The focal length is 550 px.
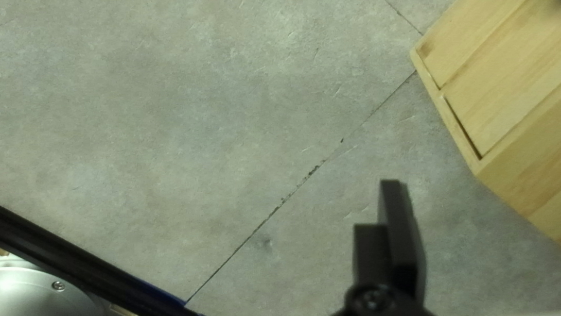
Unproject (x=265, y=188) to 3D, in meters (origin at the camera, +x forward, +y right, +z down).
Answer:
(0.438, -0.011, 0.024)

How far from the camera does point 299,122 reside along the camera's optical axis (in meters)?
0.41

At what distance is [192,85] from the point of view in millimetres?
396

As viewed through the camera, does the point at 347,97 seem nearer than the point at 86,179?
Yes

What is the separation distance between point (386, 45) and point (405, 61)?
18 mm

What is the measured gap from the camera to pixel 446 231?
0.46m

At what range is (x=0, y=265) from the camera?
0.47m

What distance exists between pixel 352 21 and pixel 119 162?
202mm

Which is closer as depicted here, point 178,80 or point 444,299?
point 178,80

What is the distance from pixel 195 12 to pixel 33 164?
0.17m

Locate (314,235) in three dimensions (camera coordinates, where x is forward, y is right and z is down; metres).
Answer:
(0.461, 0.029, 0.065)

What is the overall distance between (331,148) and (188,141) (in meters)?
0.11

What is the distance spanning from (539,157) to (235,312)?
344 mm

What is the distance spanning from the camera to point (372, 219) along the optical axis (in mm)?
453

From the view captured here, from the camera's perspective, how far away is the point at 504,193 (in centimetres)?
24.0

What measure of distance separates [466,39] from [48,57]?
27.2cm

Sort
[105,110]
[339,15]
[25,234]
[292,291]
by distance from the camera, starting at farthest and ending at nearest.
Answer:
1. [292,291]
2. [25,234]
3. [105,110]
4. [339,15]

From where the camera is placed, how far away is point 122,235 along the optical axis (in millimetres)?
463

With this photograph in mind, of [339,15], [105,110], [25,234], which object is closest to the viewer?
[339,15]

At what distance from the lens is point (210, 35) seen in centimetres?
37.7

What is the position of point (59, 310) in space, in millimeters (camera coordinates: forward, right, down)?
(455, -176, 123)

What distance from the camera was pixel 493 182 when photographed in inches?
9.36

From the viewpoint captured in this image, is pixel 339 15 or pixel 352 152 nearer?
pixel 339 15
